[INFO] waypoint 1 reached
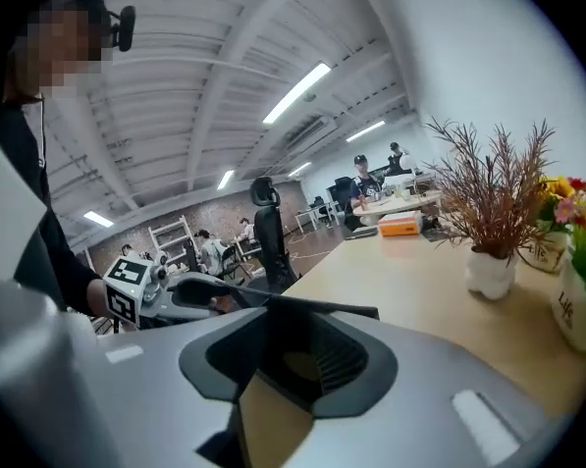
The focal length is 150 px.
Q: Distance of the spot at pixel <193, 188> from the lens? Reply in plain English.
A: Estimated at 13.6 ft.
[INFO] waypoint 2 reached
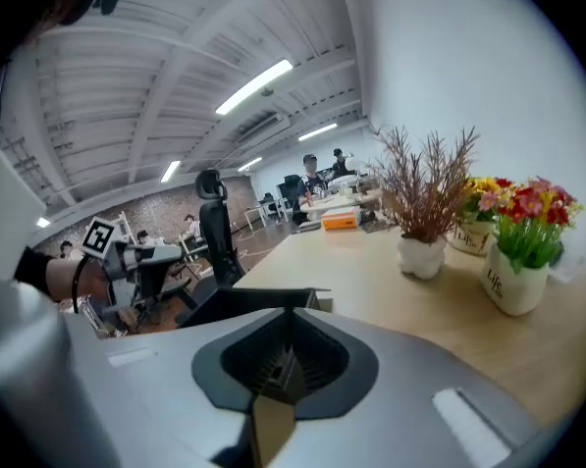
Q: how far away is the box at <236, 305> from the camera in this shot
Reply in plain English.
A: It's roughly 0.9 ft from the lens.
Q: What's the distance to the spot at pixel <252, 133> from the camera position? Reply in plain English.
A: Close to 11.6 ft.
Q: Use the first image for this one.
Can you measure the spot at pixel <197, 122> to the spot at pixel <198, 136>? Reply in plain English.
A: Estimated: 0.9 ft.
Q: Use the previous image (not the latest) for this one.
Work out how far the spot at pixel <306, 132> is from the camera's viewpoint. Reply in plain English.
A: That's 11.5 ft.
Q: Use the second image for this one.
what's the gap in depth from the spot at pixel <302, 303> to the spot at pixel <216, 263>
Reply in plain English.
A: Roughly 1.9 ft farther from the camera.
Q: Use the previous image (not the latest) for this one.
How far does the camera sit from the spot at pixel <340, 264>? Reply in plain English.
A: Depth: 1.7 ft.
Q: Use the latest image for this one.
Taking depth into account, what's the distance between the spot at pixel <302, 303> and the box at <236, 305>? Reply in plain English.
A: About 0.4 ft apart.
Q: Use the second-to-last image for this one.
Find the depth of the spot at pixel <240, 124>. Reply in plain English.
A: Maybe 8.5 ft.
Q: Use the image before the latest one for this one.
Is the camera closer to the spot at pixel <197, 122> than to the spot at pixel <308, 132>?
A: Yes
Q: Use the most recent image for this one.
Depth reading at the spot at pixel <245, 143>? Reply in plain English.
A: The camera is 12.5 ft from the spot at pixel <245, 143>.
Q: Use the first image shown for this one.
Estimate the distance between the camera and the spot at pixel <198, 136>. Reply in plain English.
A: I'd estimate 6.6 ft.
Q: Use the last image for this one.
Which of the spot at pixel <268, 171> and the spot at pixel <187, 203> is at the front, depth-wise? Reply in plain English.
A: Looks like the spot at pixel <187, 203>.
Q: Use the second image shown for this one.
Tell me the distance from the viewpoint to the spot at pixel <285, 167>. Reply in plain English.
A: Maybe 17.3 ft.
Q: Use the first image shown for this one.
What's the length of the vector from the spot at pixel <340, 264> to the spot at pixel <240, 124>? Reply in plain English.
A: I'd say 11.2 ft.
